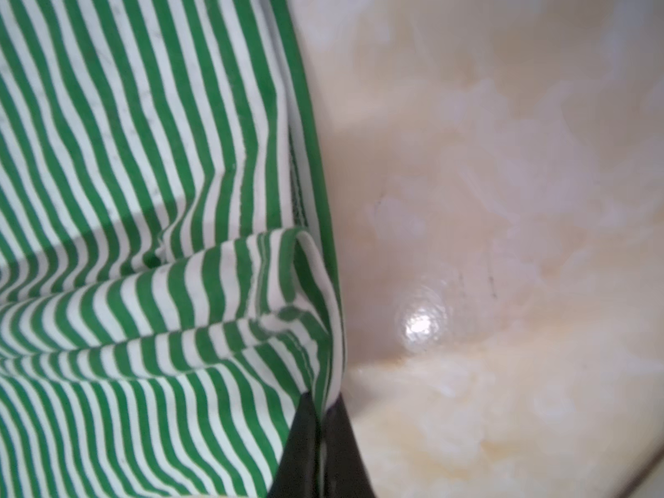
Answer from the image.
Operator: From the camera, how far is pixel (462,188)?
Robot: 0.10m.
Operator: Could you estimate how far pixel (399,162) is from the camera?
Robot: 0.09m.
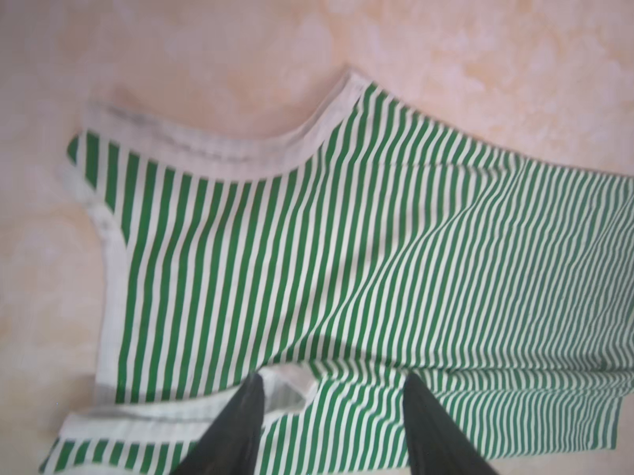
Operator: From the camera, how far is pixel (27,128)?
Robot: 0.16m.
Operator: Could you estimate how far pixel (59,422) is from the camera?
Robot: 0.19m.
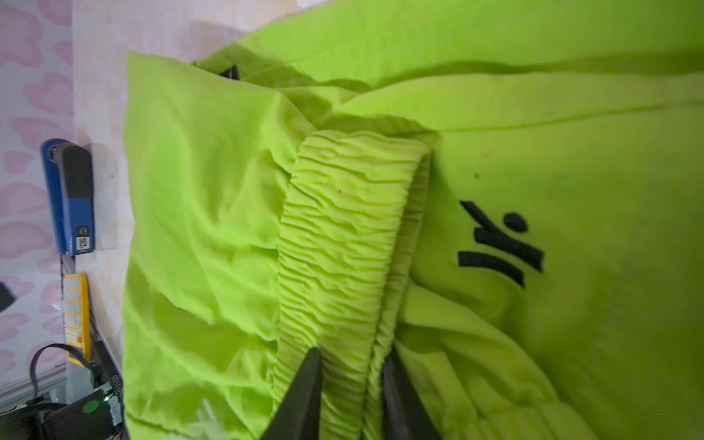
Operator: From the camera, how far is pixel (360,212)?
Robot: 0.09m.
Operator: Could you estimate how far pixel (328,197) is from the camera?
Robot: 0.09m.
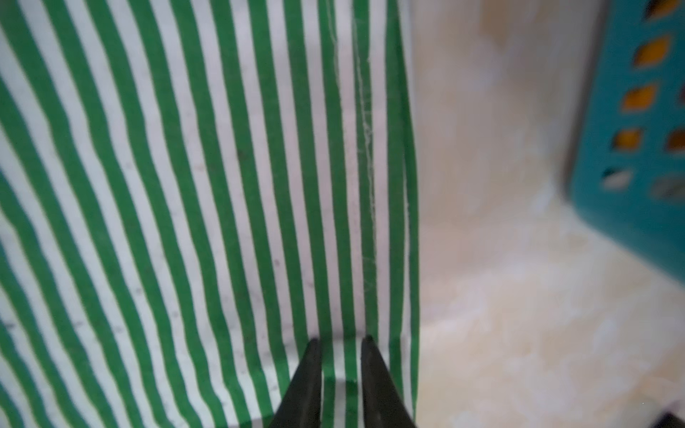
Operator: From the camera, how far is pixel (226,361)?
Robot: 0.09m.
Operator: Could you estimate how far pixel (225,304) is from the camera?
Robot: 0.08m.
